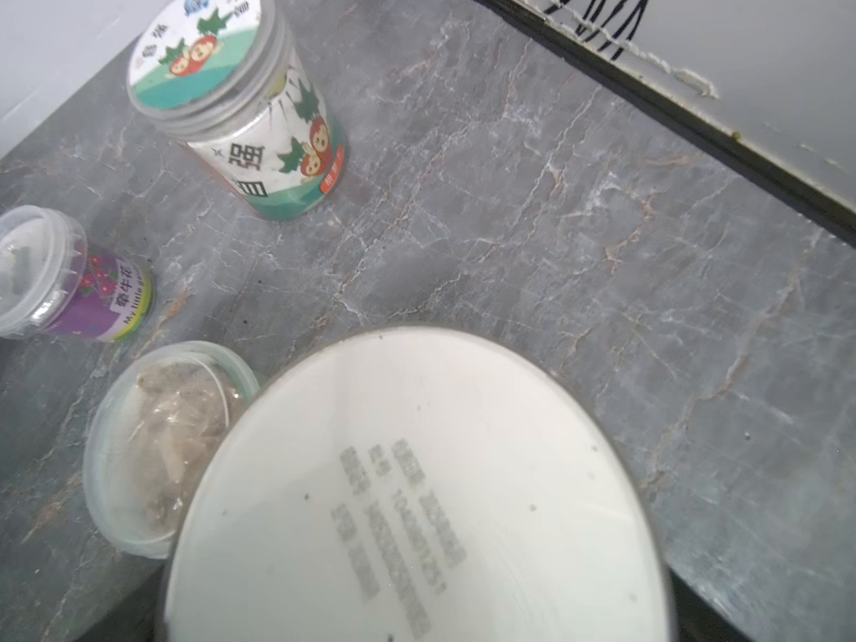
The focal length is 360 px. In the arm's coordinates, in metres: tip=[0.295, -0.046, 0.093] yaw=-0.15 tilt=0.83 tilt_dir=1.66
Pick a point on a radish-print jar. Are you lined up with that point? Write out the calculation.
Radish-print jar: at (221, 85)
Spot straight below the gripper: (458, 494)
Offset right in the image: about -0.087 m
Offset up in the image: about 0.162 m
Image right, in the arm's axes = (cos(yaw), sin(yaw)) = (cos(-0.15), sin(-0.15)) = (0.989, -0.149)
Image up, in the arm's axes = (-sin(yaw), cos(yaw)) = (0.149, 0.989)
Move = offset right * image right + offset up * image up = -0.087 * (0.989, -0.149) + 0.162 * (0.149, 0.989) = (-0.062, 0.173) m
New position = tip + move = (0.295, -0.046) + (-0.062, 0.173) = (0.233, 0.127) m
Distance to move = sqrt((-0.062)^2 + 0.173^2) = 0.184 m
Lined up (within 0.02 m)? 0.184 >= 0.02, so no
